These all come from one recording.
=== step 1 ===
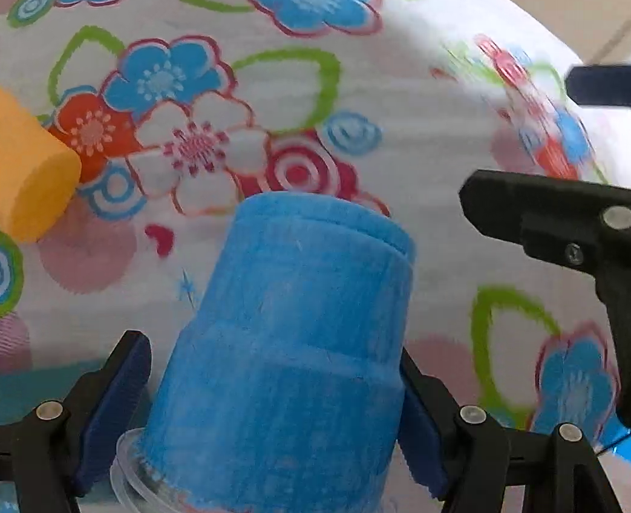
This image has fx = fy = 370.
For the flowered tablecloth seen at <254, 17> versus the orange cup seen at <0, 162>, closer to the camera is the orange cup.
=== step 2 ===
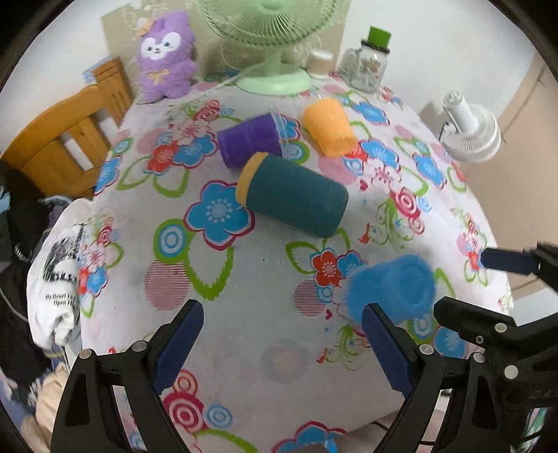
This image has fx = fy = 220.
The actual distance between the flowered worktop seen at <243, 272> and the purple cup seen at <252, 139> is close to 5.9 inches.
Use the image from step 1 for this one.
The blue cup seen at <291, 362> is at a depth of 2.7 inches.
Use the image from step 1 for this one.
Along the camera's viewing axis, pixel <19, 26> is 7.2 inches out.
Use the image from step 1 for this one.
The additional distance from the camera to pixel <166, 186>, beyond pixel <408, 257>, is 3.1 inches.
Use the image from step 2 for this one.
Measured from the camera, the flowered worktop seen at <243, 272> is 8.7 inches away.
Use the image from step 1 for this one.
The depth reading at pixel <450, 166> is 7.3 inches.
